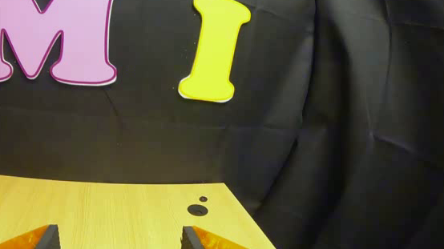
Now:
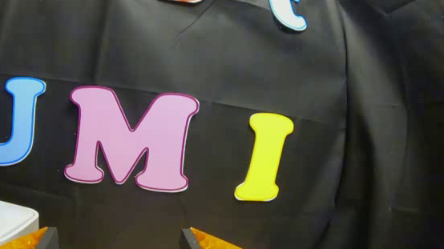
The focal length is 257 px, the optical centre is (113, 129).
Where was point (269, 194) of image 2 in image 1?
[223, 95]
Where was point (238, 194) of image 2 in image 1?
[183, 91]
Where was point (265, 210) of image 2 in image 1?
[219, 116]
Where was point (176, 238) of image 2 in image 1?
[112, 151]
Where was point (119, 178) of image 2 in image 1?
[31, 72]
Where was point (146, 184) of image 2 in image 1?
[64, 77]
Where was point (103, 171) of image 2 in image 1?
[12, 65]
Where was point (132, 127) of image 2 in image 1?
[42, 8]
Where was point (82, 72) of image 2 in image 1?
out of view
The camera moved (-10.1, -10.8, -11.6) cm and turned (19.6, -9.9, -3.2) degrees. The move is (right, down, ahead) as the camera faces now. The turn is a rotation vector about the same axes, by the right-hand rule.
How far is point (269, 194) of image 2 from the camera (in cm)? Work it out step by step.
Match in image 1: (223, 95)
Lens distortion: too large to triangulate
Depth ≈ 67.1 cm
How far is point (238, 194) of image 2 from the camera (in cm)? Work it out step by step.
Match in image 1: (183, 91)
Lens distortion: too large to triangulate
Depth ≈ 68.1 cm
